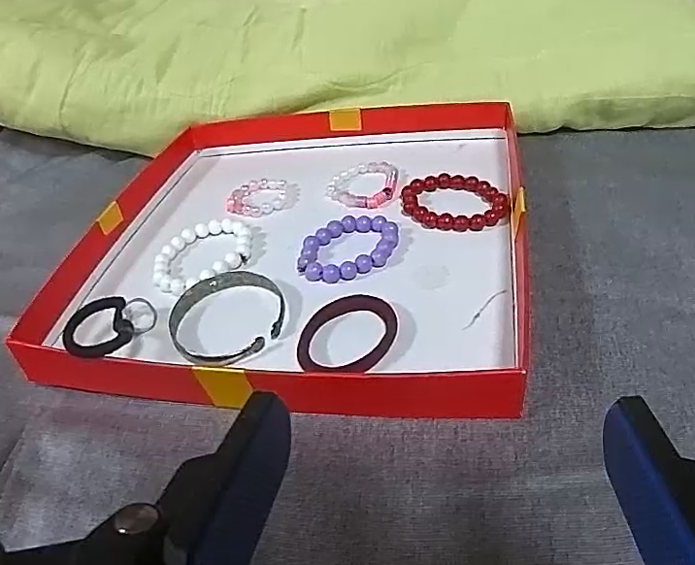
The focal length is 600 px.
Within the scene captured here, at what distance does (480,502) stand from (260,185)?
278mm

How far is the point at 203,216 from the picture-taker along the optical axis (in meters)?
0.402

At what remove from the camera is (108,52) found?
19.15 inches

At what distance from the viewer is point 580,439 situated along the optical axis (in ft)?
0.725

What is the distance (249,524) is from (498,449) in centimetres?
15.4

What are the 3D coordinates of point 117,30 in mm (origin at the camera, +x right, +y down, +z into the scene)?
(-244, -249, 541)

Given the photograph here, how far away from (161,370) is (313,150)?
248 mm

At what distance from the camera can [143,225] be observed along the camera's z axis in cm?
40.5

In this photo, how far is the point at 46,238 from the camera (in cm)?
42.8

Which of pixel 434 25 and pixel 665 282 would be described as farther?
pixel 434 25

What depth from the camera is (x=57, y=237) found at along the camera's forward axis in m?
0.427

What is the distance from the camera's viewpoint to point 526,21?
0.454m

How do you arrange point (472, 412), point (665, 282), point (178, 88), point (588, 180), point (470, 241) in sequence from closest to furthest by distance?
1. point (472, 412)
2. point (665, 282)
3. point (470, 241)
4. point (588, 180)
5. point (178, 88)

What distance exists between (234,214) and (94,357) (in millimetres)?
165

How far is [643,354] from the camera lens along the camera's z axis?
0.823 feet

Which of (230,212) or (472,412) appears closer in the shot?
(472,412)

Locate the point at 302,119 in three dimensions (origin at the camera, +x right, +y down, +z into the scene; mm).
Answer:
(-37, -126, 454)

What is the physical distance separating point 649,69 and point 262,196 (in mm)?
310

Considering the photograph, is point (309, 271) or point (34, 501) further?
point (309, 271)

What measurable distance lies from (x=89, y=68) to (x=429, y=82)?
0.987 ft

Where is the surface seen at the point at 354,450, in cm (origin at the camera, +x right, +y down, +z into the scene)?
(0.2, 6.9, 23.7)

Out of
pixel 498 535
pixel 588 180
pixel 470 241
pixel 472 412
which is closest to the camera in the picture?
pixel 498 535

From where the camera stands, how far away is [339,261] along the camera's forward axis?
33.2 cm
